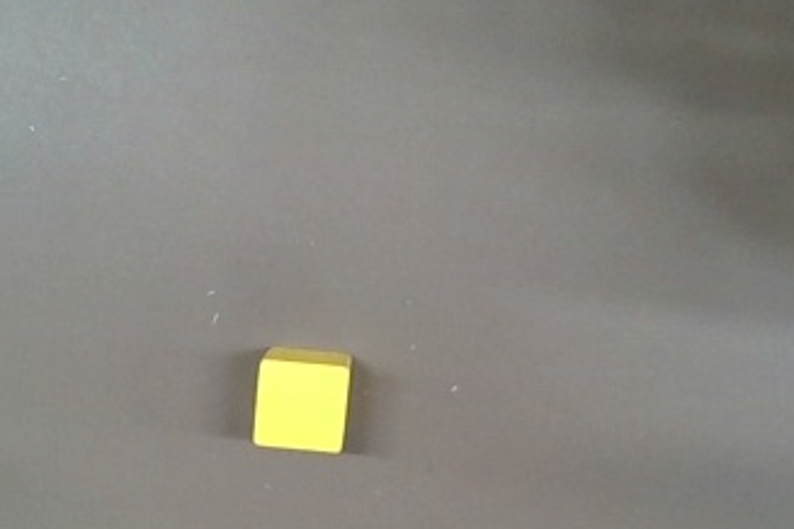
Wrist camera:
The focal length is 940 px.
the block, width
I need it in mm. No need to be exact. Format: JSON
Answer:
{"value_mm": 53}
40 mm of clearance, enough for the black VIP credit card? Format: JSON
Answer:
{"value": null}
